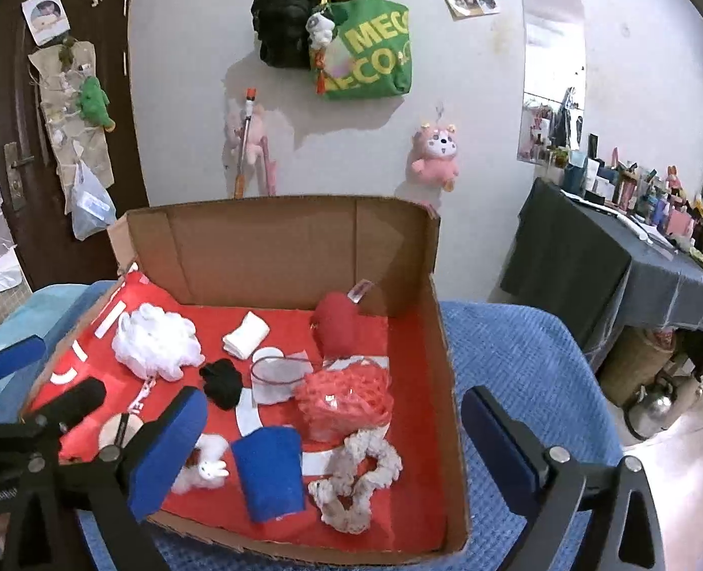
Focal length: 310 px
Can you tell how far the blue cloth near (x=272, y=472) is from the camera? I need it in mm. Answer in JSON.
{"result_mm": 183}
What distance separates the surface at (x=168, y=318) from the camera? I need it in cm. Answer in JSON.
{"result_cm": 24.9}
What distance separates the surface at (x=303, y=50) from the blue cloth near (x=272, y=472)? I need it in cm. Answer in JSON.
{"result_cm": 109.6}
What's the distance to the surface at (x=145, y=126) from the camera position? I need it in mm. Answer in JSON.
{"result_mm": 1113}
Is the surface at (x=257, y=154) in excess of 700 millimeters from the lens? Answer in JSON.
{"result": true}
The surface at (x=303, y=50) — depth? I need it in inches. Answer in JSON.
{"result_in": 31.2}
